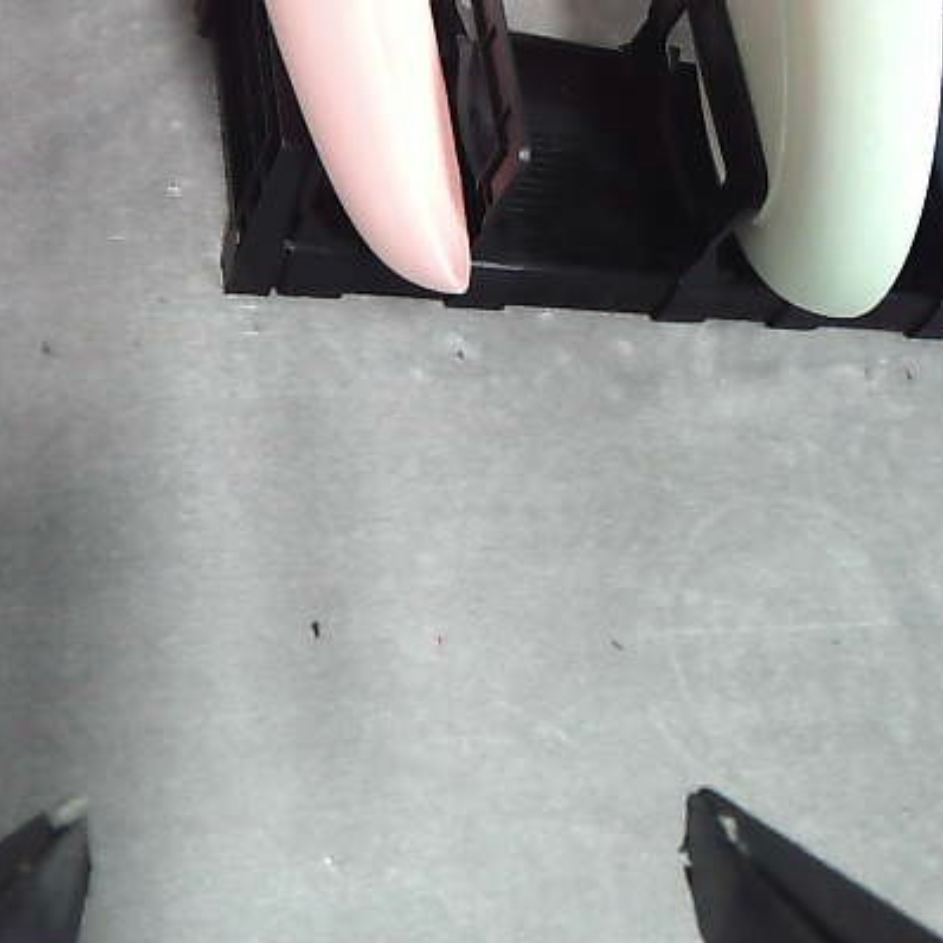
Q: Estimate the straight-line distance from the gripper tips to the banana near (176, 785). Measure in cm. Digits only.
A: not found
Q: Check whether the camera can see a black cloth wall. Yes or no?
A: no
Q: Locate a rack with one point.
A: (586, 193)
